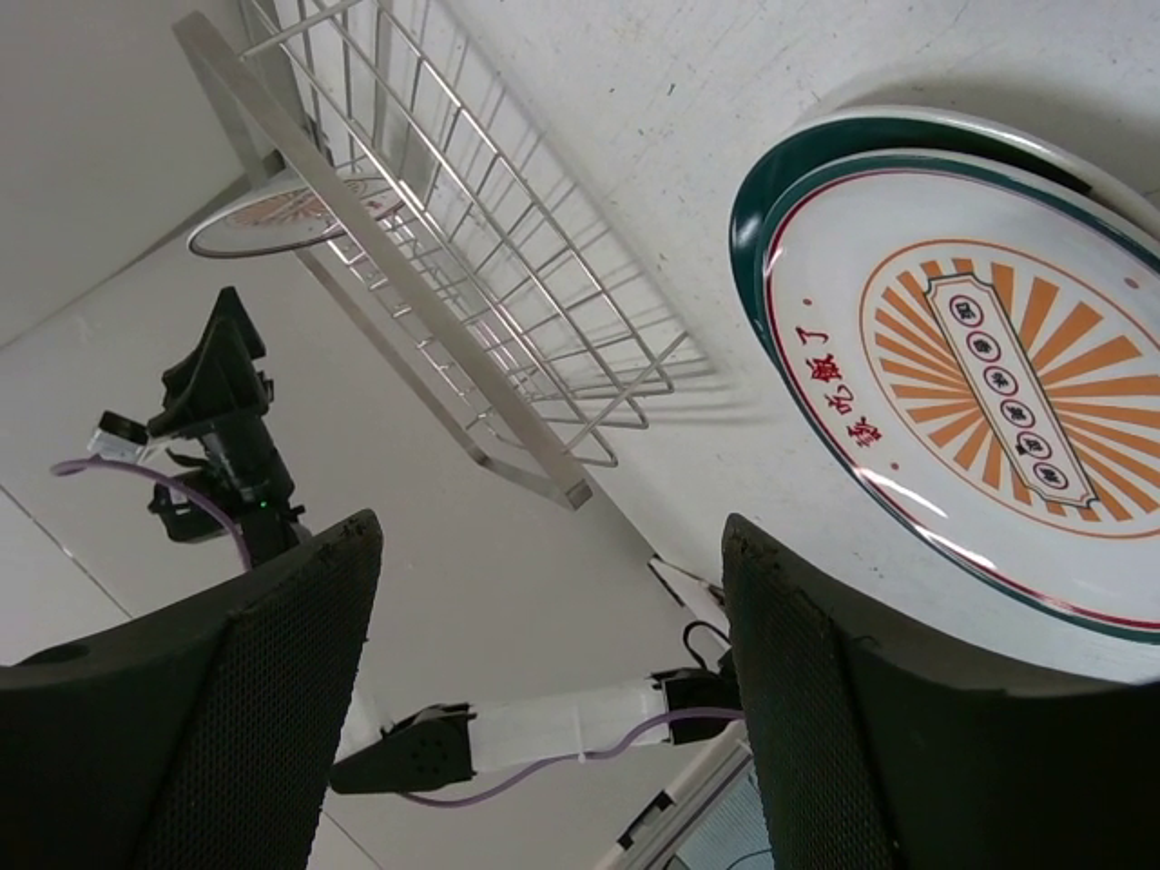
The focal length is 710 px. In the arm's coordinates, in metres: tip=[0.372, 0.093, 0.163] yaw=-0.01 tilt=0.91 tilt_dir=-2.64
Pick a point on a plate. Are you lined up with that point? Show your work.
Plate: at (956, 325)
Spot straight below the gripper: (945, 183)
Error right in the picture ≈ 0.027 m
Error up in the picture ≈ -0.050 m
Picture right, in the arm's axes = (cos(yaw), sin(yaw)) = (cos(-0.01), sin(-0.01)) = (1.000, -0.010)
Picture up, in the arm's axes = (-sin(yaw), cos(yaw)) = (0.010, 1.000)
Move = error right · picture right + error up · picture up = 0.027 · (1.000, -0.010) + (-0.050) · (0.010, 1.000) = (0.026, -0.050) m
Target = tip + move = (0.372, 0.093) + (0.026, -0.050) = (0.398, 0.043) m
Length of the move = √(0.026² + (-0.050)²) = 0.056 m
Lined up (within 0.02 m)? 0.056 ≥ 0.02, so no
